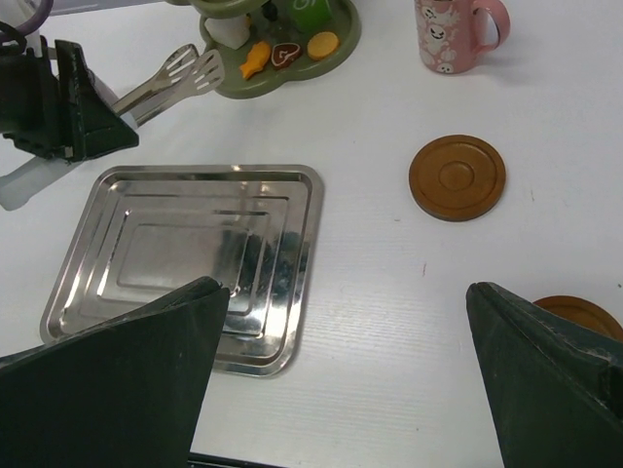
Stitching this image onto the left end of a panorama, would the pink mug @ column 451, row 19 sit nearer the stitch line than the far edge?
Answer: yes
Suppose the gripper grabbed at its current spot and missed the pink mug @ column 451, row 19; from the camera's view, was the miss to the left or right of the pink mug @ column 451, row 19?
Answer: left
